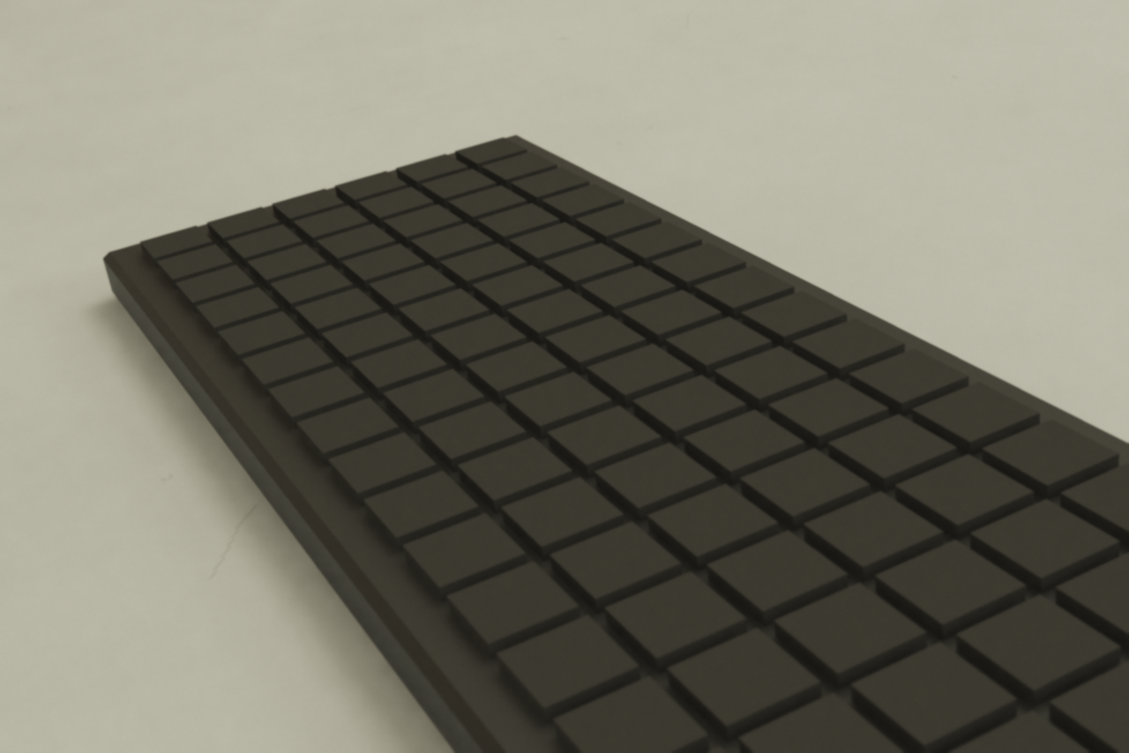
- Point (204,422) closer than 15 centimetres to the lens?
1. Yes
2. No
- 2
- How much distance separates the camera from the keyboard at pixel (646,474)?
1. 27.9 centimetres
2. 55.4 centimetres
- 1
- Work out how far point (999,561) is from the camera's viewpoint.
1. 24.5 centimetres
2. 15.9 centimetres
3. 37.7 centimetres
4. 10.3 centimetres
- 1
